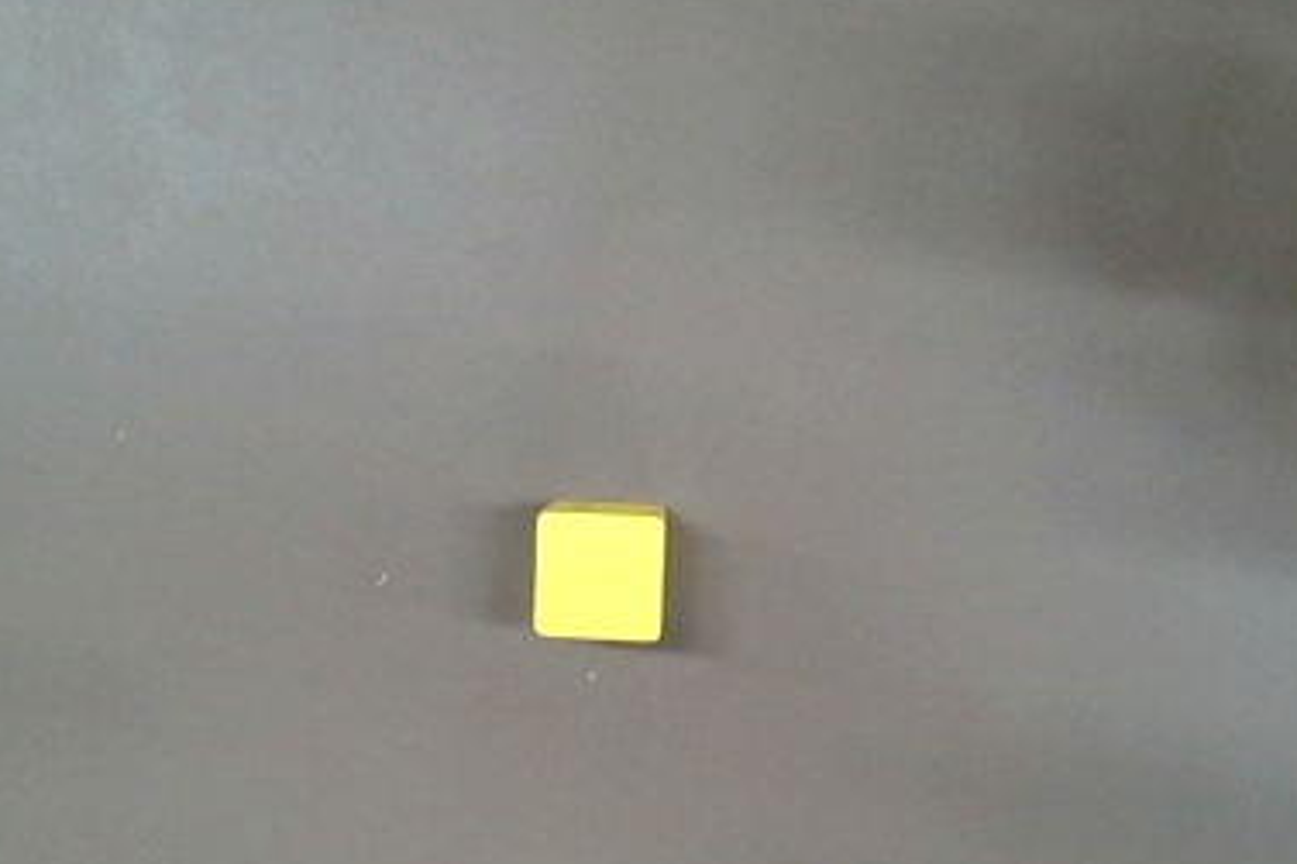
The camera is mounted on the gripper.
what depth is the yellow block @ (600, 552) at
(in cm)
52.2 centimeters.
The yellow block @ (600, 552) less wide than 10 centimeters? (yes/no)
Yes.
